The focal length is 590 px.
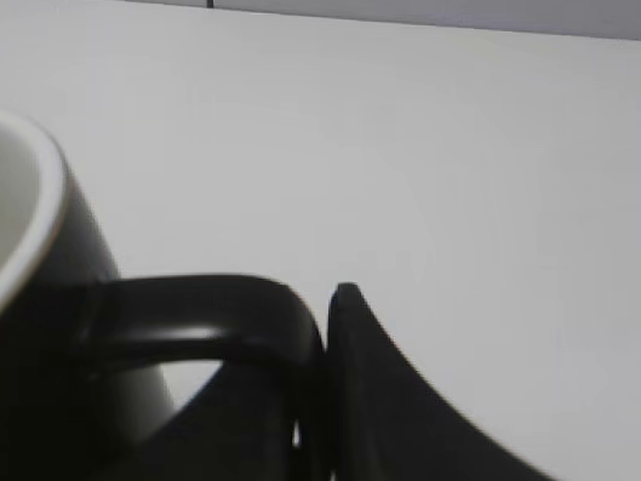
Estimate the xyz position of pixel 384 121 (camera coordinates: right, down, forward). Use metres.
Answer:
(0.029, -0.054, 0.269)

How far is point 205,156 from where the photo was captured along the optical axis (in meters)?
0.25

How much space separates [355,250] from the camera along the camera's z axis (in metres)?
0.21

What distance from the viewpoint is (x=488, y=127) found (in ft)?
0.88

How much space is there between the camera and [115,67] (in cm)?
29.7

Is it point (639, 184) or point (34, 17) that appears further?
point (34, 17)

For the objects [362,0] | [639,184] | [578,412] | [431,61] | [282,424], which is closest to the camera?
[282,424]

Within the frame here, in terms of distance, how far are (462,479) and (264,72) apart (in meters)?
0.26

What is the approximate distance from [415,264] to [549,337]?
1.92 inches

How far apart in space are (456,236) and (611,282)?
0.176 feet

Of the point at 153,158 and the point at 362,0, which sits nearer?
the point at 153,158

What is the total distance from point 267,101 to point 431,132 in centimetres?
7.9

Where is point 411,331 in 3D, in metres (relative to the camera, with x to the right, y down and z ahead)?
(0.029, 0.029, 0.190)

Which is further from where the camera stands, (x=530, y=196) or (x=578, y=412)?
(x=530, y=196)

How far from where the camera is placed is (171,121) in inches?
10.45

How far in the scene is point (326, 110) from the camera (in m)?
0.28

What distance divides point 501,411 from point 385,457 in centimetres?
11.6

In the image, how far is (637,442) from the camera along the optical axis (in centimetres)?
16.7

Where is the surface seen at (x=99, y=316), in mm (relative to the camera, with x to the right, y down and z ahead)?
(-29, 10, 79)

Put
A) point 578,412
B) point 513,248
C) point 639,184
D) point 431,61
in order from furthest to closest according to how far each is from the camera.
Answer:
point 431,61 → point 639,184 → point 513,248 → point 578,412

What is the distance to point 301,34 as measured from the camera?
32.9 centimetres

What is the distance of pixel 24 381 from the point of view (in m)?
0.07

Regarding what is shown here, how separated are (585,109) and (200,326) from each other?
0.26 m
